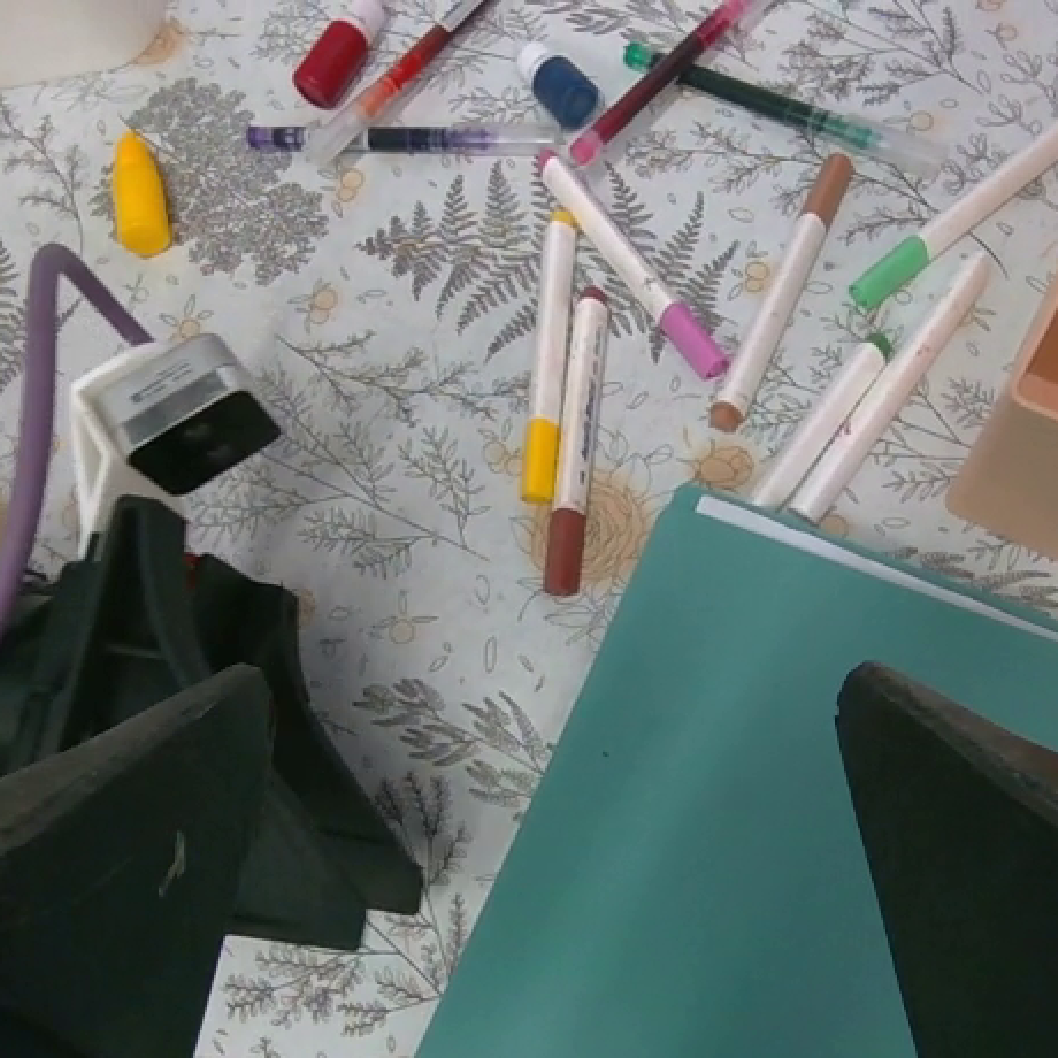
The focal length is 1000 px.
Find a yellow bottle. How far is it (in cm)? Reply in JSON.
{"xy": [132, 178], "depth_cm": 43.0}
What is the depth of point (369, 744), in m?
0.36
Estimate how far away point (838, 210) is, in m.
0.39
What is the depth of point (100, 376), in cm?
28.7
